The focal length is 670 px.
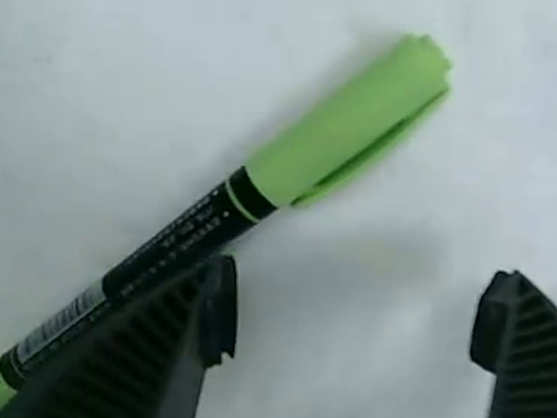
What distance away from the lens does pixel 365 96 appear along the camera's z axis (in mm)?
126

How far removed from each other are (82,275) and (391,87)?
81mm

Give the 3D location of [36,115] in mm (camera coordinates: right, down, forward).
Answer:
(-51, -20, 141)

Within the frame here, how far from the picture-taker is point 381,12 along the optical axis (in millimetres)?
124

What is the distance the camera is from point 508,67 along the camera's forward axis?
4.91 inches

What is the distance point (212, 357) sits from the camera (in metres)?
0.128

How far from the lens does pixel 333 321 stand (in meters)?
0.149

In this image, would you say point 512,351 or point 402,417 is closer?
point 512,351

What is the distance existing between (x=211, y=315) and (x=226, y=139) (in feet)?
0.119

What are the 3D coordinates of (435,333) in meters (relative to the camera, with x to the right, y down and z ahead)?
(0.034, 0.027, 0.147)

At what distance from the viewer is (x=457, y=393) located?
152 millimetres

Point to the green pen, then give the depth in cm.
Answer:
(279,167), 13.3 cm

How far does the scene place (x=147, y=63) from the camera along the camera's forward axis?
13.4 centimetres

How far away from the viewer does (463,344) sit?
14.7 centimetres

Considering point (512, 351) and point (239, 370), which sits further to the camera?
point (239, 370)

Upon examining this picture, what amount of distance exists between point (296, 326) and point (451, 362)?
35 mm

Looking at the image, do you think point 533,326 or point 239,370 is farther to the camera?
point 239,370
